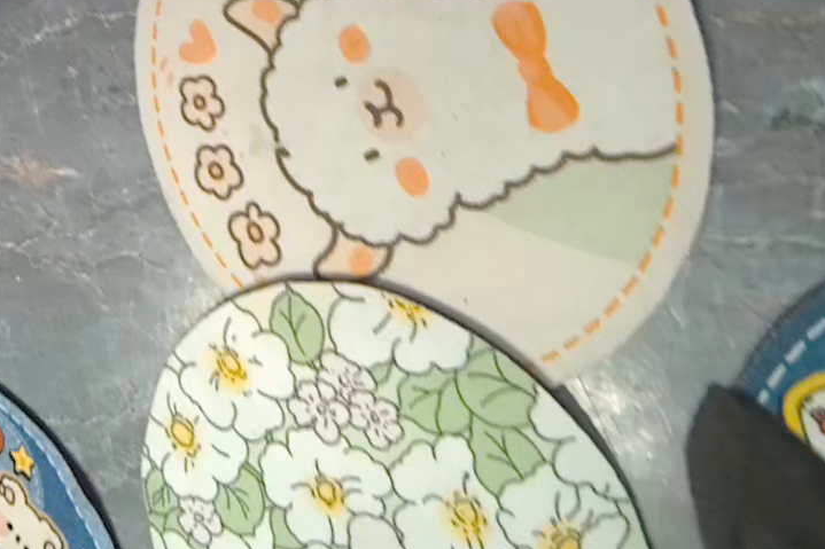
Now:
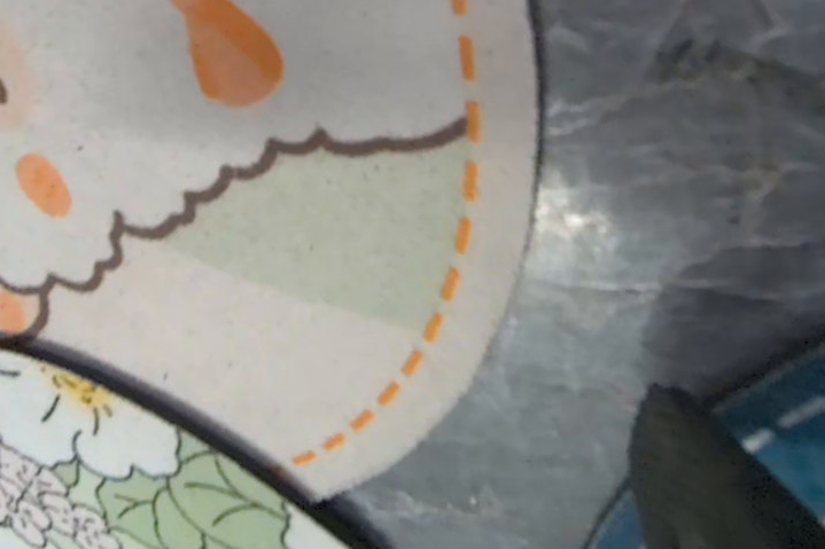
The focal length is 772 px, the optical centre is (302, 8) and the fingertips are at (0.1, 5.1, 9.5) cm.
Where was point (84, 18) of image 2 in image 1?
[465, 81]
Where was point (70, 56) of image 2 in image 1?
[451, 101]
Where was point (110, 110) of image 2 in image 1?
[468, 132]
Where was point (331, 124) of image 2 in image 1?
[601, 144]
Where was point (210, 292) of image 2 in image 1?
[508, 243]
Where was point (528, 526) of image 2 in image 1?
[686, 402]
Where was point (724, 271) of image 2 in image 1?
[803, 231]
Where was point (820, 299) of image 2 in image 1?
out of view
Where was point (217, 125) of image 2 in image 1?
[534, 143]
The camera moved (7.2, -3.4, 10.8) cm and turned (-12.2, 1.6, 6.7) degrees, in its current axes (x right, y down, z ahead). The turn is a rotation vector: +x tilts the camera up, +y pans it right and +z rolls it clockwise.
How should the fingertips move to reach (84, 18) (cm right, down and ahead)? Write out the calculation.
Match in image 1: (465, 81)
Lens distortion: small
Without the rotation = (465, 81) rotated by (12.2, -1.6, -6.7) degrees = (441, -102)
Parallax in x = 441 − 84 = 357 px
Pixels from centre = 441 − 302 = 139 px
Depth = (focal length × move right − pixels from centre × move ahead) / parallax = (772 × 7.2 − 139 × 10.8) / 357 = (5558.4 − 1501.2) / 357 = 4057.2 / 357 = 11.4 cm
Right of the camera = (x − centre x) × depth / focal length = (84 − 302) × 11.4 / 772 = -3.2 cm
Down from the camera = (y − centre y) × depth / focal length = (18 − 8) × 11.4 / 772 = 0.1 cm
Offset = (right, down, depth) − fingertips = (-3.2, 0.1, 11.4) − (0.1, 5.1, 9.5) = (-3.3, -5.0, 1.9) cm
Would closing now pinch that exact spot? no
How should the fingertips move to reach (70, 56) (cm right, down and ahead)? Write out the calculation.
Match in image 1: (451, 101)
Lens distortion: small
Without the rotation = (451, 101) rotated by (12.2, -1.6, -6.7) degrees = (429, -80)
Parallax in x = 429 − 70 = 359 px
Pixels from centre = 429 − 302 = 127 px
Depth = (focal length × move right − pixels from centre × move ahead) / parallax = (772 × 7.2 − 127 × 10.8) / 359 = (5558.4 − 1371.6) / 359 = 4186.8 / 359 = 11.7 cm
Right of the camera = (x − centre x) × depth / focal length = (70 − 302) × 11.7 / 772 = -3.5 cm
Down from the camera = (y − centre y) × depth / focal length = (56 − 8) × 11.7 / 772 = 0.7 cm
Offset = (right, down, depth) − fingertips = (-3.5, 0.7, 11.7) − (0.1, 5.1, 9.5) = (-3.6, -4.4, 2.2) cm
Would closing now pinch that exact spot? no
